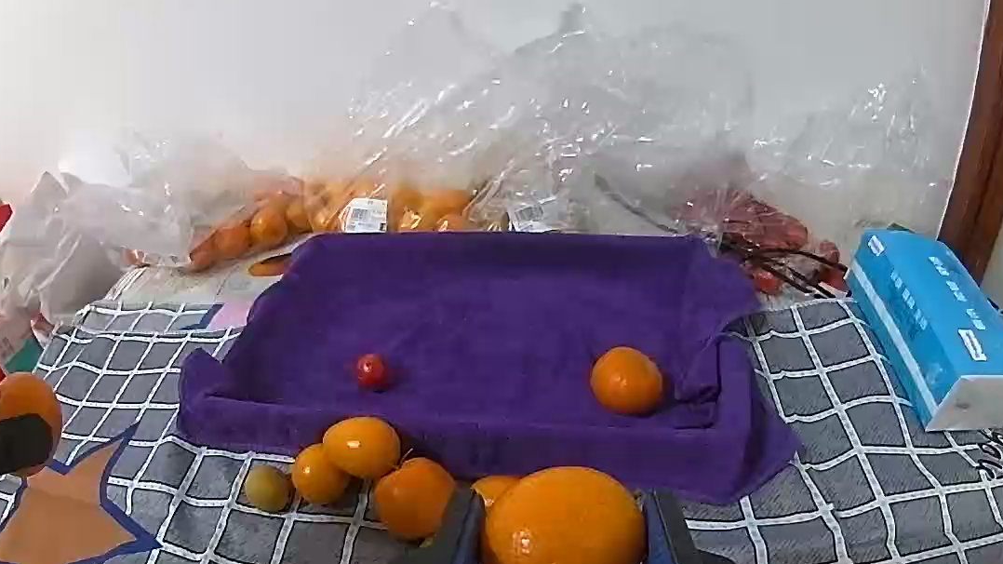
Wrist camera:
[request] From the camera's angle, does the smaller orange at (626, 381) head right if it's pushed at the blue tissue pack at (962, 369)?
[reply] yes
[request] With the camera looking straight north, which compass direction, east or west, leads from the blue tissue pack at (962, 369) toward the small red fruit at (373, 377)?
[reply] west
